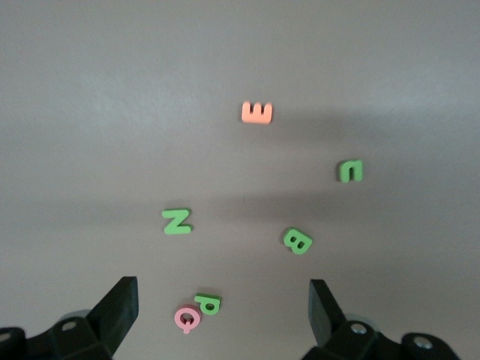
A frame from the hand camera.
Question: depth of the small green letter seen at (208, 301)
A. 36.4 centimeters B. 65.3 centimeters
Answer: A

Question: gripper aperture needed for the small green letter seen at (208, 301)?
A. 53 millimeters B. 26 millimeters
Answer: B

